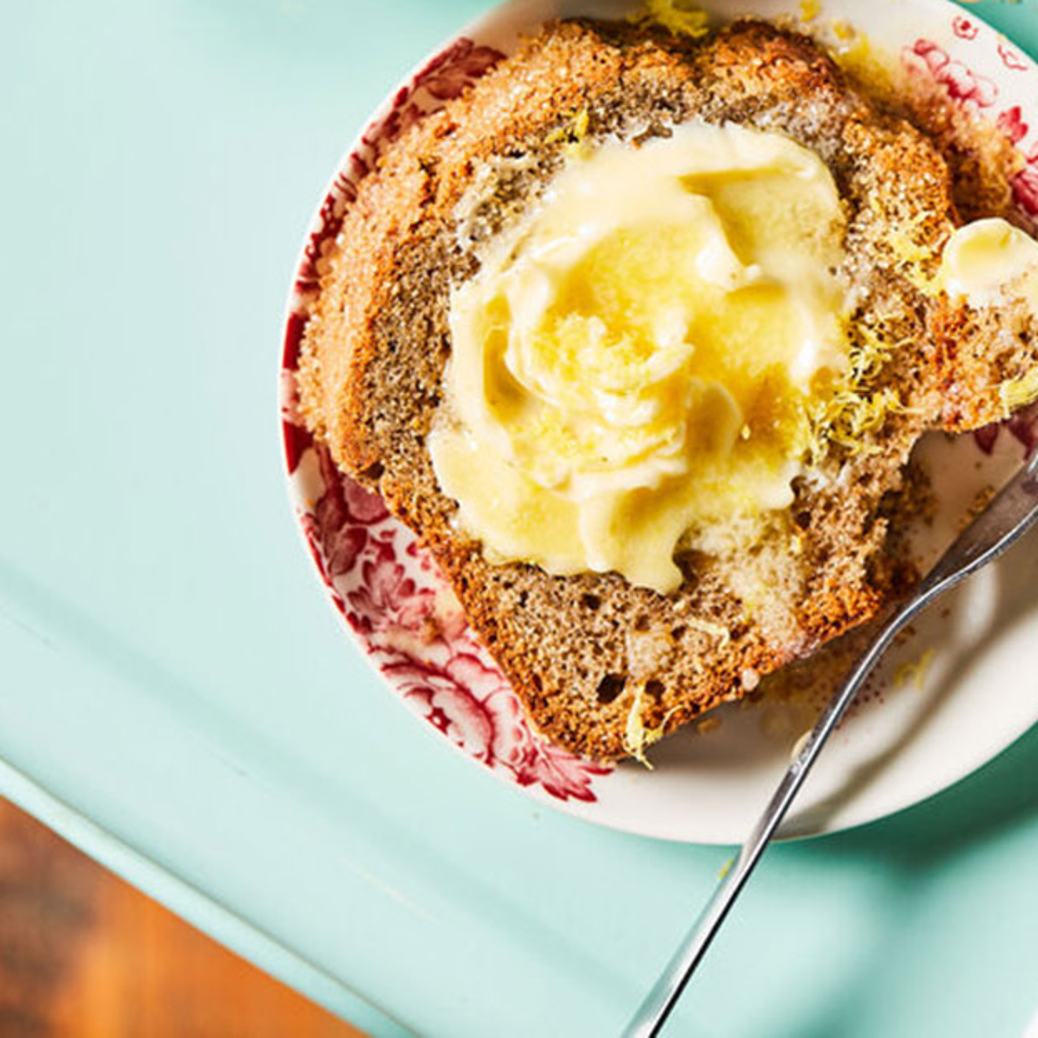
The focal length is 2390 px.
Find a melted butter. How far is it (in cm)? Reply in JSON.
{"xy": [645, 354], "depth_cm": 37.5}
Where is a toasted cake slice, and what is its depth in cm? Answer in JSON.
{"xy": [852, 462], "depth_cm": 38.9}
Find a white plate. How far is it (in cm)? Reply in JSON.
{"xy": [953, 645], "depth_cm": 40.8}
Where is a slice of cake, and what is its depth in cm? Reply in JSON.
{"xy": [685, 355], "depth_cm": 37.3}
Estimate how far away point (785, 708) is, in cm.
41.0
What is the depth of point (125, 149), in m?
0.433
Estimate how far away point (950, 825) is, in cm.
42.6
